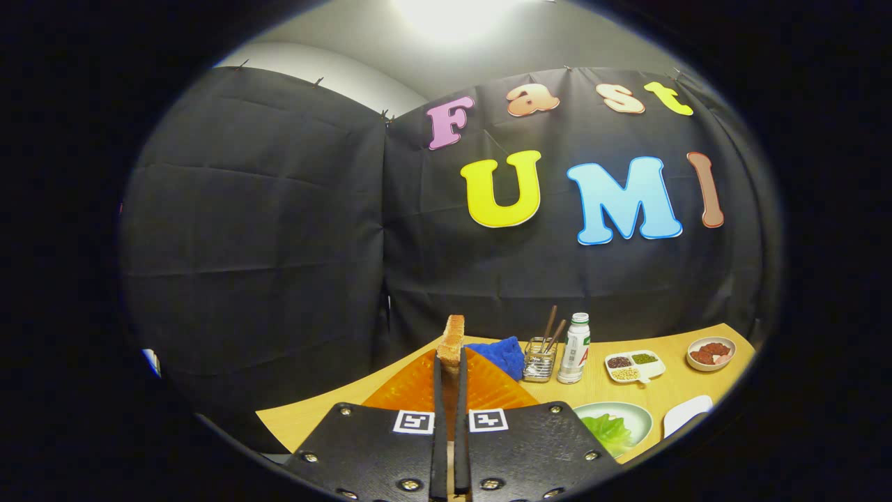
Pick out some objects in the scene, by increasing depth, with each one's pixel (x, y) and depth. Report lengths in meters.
1. white bottle: [575, 353]; 0.398 m
2. wire utensil holder: [540, 359]; 0.460 m
3. blue cloth: [506, 354]; 0.504 m
4. yellow letter: [527, 99]; 0.677 m
5. yellow letter: [483, 208]; 0.807 m
6. pink letter: [444, 134]; 0.901 m

